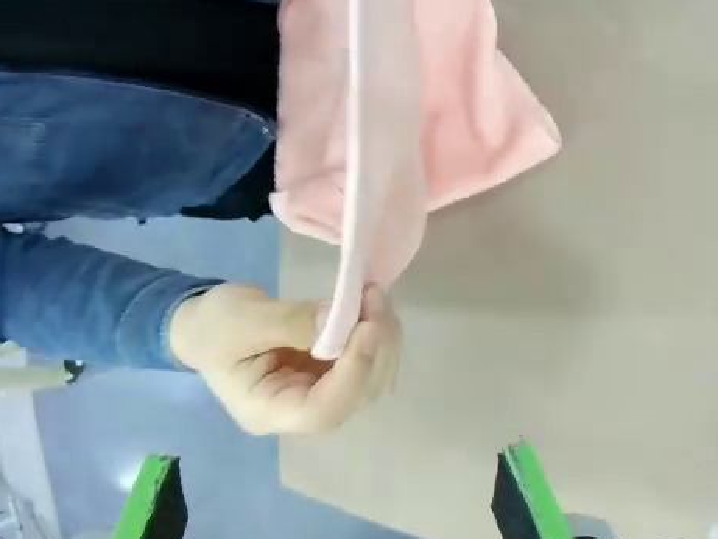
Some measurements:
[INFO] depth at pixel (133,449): 2587 mm.
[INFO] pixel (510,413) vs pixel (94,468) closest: Pixel (510,413).
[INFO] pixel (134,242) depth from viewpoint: 2332 mm.
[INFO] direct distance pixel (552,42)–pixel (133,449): 2697 mm.
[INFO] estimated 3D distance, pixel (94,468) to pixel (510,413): 2982 mm.
